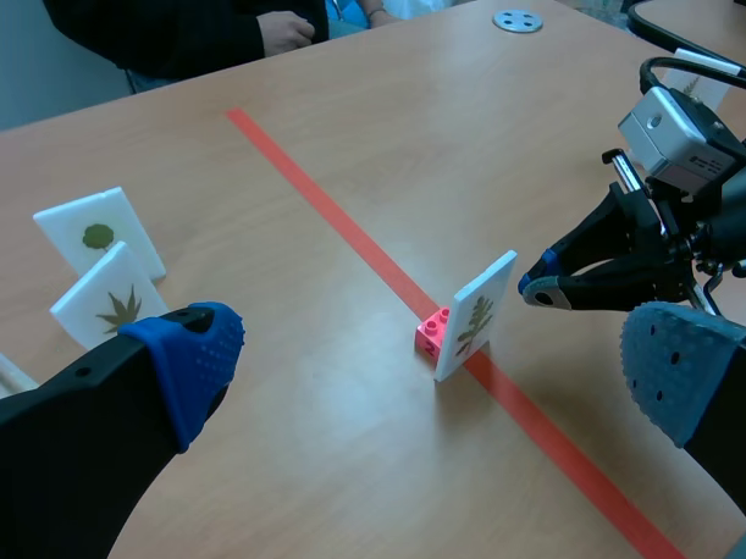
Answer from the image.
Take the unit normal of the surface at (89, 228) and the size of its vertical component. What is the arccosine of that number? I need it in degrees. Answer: 82
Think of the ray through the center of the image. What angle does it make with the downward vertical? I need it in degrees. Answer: 38
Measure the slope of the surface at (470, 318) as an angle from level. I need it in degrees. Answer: 89
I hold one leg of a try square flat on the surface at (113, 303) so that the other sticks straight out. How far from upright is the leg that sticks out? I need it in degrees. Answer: 87
